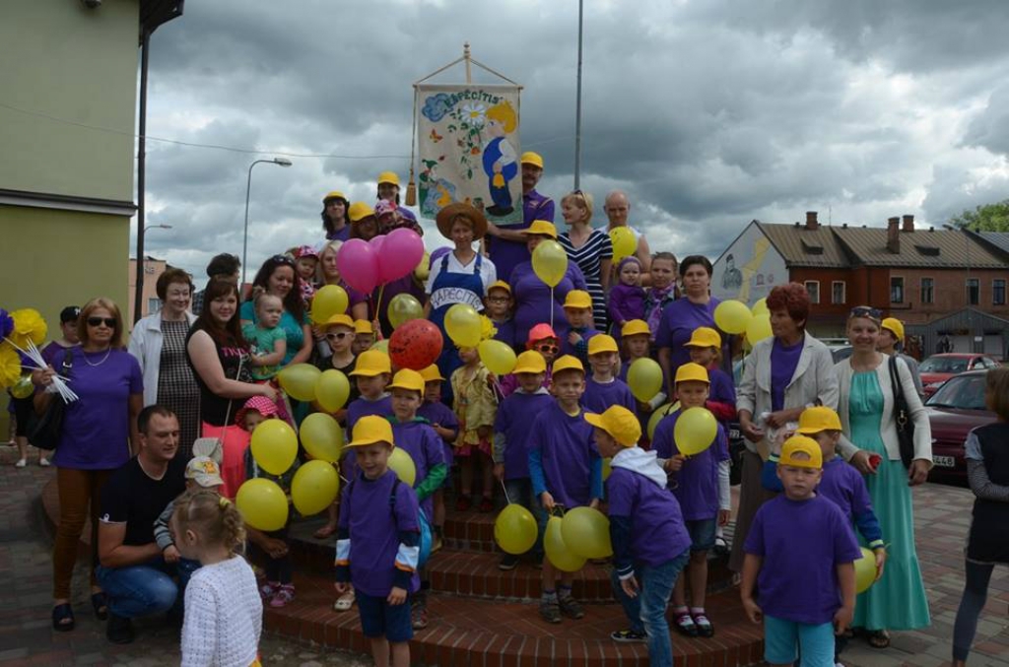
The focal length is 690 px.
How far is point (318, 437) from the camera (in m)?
4.301
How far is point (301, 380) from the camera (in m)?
4.816
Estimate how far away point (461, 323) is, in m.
4.992
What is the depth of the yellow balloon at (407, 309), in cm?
571.9
